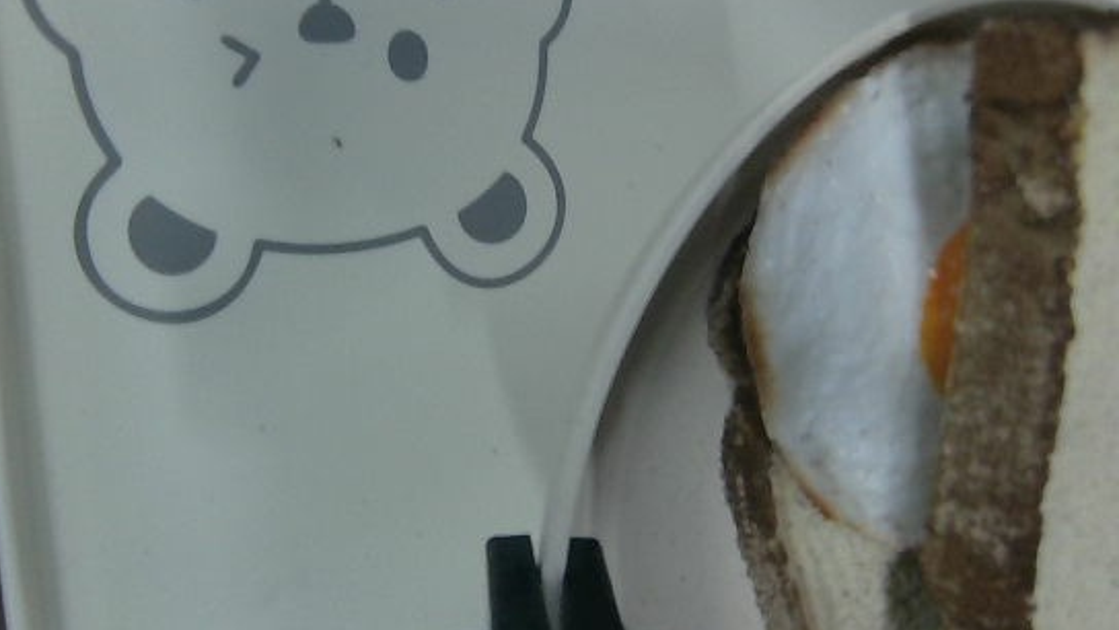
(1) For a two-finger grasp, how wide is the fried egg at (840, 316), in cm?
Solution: 3.1 cm
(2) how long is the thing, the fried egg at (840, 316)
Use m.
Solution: 0.080 m
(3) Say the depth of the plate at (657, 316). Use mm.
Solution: 184 mm
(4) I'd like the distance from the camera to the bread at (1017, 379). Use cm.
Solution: 15.6 cm
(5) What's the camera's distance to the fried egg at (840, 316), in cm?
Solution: 16.9 cm
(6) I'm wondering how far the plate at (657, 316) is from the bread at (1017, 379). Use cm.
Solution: 6.1 cm
